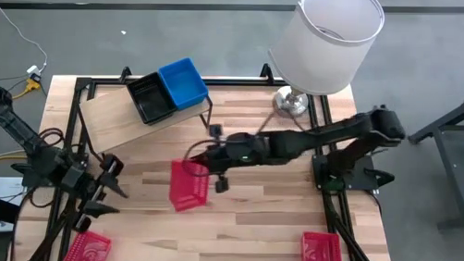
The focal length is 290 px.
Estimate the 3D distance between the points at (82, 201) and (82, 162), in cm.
8.8
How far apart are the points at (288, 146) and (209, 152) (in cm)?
18.8
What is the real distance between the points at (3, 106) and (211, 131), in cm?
52.8
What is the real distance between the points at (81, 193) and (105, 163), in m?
0.085
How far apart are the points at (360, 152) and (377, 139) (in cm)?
13.6
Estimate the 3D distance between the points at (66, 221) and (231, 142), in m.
0.402
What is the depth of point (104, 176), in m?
0.677
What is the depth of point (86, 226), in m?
0.679
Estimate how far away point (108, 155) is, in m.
0.698
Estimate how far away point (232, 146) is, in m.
0.674
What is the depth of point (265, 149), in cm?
69.5
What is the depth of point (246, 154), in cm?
65.5
